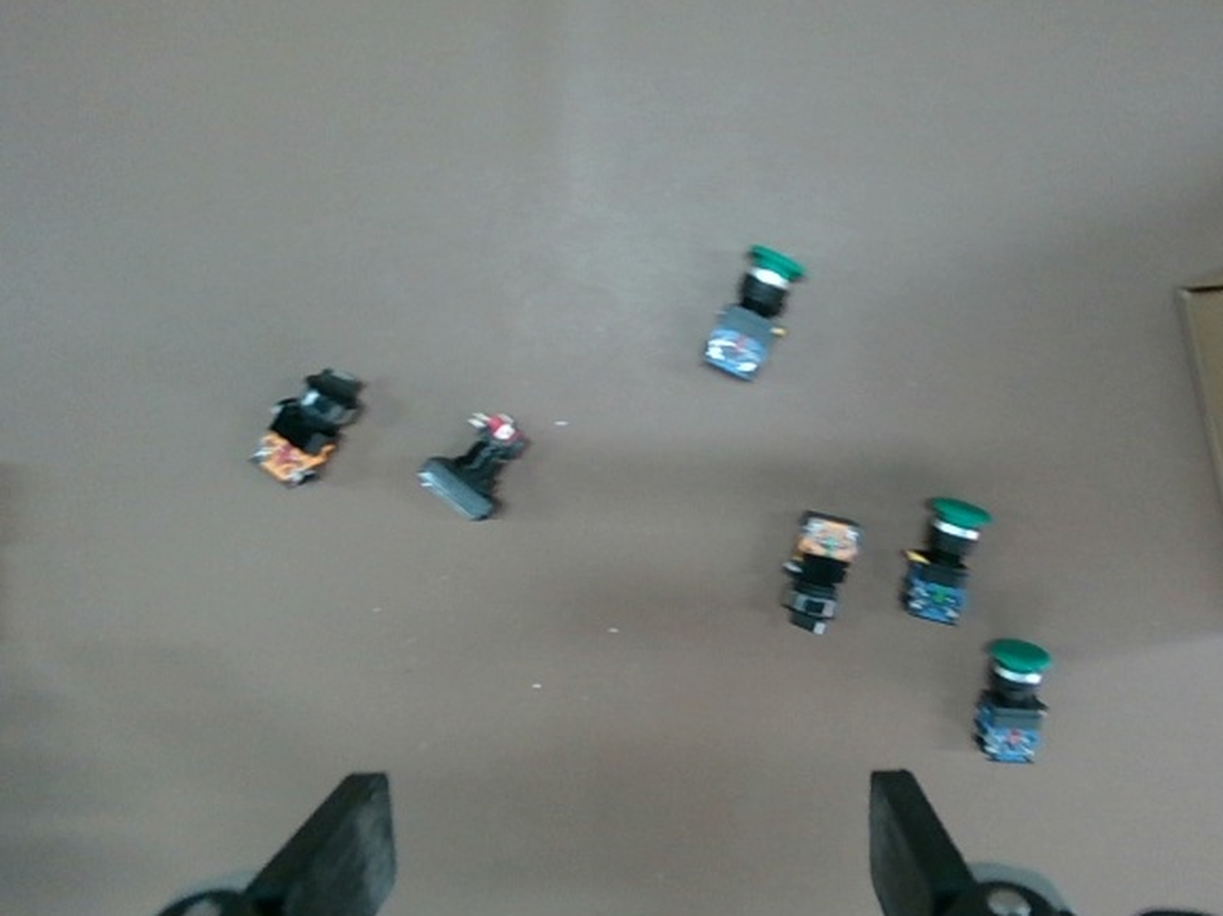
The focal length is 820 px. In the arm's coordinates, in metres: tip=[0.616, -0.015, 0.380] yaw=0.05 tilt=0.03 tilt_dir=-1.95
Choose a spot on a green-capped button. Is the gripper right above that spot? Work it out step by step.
Green-capped button: pixel (1014, 656)
Going straight down, the gripper lands at: (668, 509)
Error right in the image ~ 0.230 m
Error up in the image ~ -0.100 m
Image right, in the arm's axes = (cos(yaw), sin(yaw)) = (cos(0.05), sin(0.05)) = (0.999, 0.050)
Image up, in the arm's axes = (-sin(yaw), cos(yaw)) = (-0.050, 0.999)
Move = error right * image right + error up * image up = 0.230 * (0.999, 0.050) + (-0.100) * (-0.050, 0.999) = (0.235, -0.088) m
Target = tip + move = (0.616, -0.015) + (0.235, -0.088) = (0.851, -0.103) m
Length of the move = sqrt(0.235**2 + (-0.088)**2) = 0.251 m
Lined up (within 0.02 m)? 0.251 >= 0.02, so no
